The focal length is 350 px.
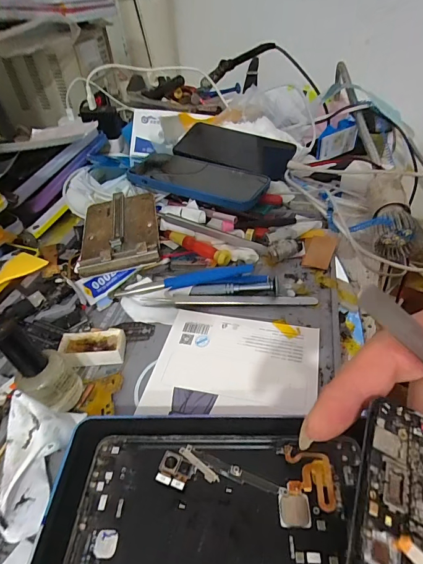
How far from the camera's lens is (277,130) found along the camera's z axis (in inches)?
18.75

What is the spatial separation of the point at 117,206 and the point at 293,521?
0.330 metres

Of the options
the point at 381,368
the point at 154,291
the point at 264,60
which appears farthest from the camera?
the point at 264,60

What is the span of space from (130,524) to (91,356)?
0.389ft

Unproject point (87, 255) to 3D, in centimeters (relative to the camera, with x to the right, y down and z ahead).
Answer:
(-12.5, -2.7, 34.9)

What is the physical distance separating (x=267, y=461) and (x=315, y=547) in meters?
0.044

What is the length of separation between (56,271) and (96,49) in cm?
45.8

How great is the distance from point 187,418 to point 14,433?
10.5cm

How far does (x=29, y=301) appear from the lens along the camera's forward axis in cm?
32.0

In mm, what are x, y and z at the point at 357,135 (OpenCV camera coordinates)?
(209, -211, 496)

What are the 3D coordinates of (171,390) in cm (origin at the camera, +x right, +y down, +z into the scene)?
(-2.9, 7.8, 24.8)

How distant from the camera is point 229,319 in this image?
0.293 metres

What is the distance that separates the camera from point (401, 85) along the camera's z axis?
0.736 m

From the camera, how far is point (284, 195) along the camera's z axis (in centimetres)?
42.9

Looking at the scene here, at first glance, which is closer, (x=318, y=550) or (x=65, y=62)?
(x=318, y=550)

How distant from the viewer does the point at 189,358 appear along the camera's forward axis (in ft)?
0.873

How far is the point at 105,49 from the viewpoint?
62.4cm

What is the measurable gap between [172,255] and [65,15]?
41.7 cm

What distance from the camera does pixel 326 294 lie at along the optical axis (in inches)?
12.20

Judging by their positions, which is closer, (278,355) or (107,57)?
(278,355)

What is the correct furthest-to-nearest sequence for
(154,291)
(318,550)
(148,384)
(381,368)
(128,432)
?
(154,291) → (148,384) → (128,432) → (318,550) → (381,368)

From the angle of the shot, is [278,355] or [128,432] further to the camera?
[278,355]

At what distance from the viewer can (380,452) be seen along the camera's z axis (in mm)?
121
